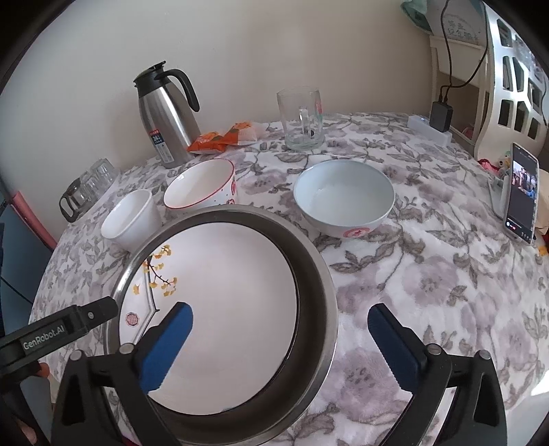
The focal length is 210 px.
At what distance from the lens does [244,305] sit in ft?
0.574

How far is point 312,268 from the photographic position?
0.158 metres

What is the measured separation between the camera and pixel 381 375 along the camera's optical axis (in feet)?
0.468

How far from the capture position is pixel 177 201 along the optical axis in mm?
300

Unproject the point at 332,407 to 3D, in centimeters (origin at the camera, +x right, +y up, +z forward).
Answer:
(4.7, -14.2, 13.6)

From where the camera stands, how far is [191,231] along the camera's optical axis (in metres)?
0.212

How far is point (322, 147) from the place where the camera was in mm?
374

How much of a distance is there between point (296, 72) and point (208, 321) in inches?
23.19

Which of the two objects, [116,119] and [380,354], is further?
[116,119]

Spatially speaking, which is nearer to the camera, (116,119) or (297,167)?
(297,167)

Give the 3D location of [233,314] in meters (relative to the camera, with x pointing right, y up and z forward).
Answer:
(-0.040, -0.063, 0.175)

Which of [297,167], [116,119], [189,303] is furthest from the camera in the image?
[116,119]

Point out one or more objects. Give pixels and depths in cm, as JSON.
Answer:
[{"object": "steel basin", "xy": [319, 292], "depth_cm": 14.6}, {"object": "white plate", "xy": [223, 292], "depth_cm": 19.0}]

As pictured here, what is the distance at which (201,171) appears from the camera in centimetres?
31.6

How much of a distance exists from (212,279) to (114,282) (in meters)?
0.227

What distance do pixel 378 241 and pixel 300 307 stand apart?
14.0 cm

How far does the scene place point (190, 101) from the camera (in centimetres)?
35.4

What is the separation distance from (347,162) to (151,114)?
445 mm
